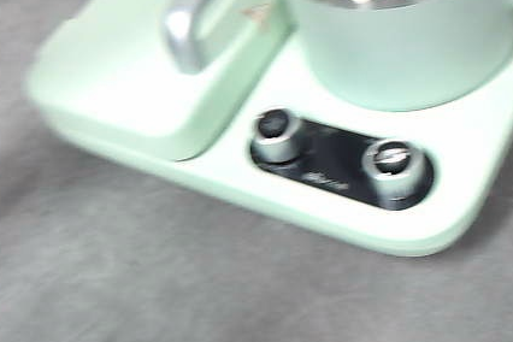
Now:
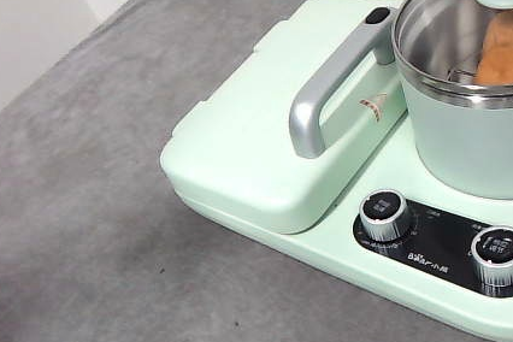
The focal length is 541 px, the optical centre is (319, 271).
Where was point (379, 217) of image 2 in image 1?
[274, 135]
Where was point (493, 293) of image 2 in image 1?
[391, 207]
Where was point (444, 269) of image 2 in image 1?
[343, 186]
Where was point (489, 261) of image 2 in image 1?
[385, 175]
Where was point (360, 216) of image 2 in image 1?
[253, 137]
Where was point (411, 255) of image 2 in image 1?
[308, 175]
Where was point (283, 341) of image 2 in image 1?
[186, 276]
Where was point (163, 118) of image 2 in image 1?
[30, 46]
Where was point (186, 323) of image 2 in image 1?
[78, 267]
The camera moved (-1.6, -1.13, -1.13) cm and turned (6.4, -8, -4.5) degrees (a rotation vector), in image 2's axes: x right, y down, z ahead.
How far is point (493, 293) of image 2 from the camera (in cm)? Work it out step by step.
Same point in image 1: (391, 207)
Lens distortion: small
Without the rotation = (391, 207) rotated by (-6.4, 8, 4.5) degrees = (472, 276)
Shift in x = 472 − 493 = -21 px
Pixels from centre = 472 − 319 = 153 px
Depth = (focal length × move right − pixels from centre × move ahead) / shift = (541 × (-1.6) − 153 × (-1.13)) / (-21) = (-865.6 − (-172.89)) / (-21) = -692.71 / (-21) = 33.0 cm
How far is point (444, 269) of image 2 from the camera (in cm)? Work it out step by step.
Same point in image 1: (343, 186)
Lens distortion: small
Without the rotation = (343, 186) rotated by (-6.4, 8, 4.5) degrees = (423, 251)
Shift in x = 423 − 444 = -21 px
Pixels from centre = 423 − 319 = 104 px
Depth = (focal length × move right − pixels from centre × move ahead) / shift = (541 × (-1.6) − 104 × (-1.13)) / (-21) = (-865.6 − (-117.52)) / (-21) = -748.08 / (-21) = 35.6 cm
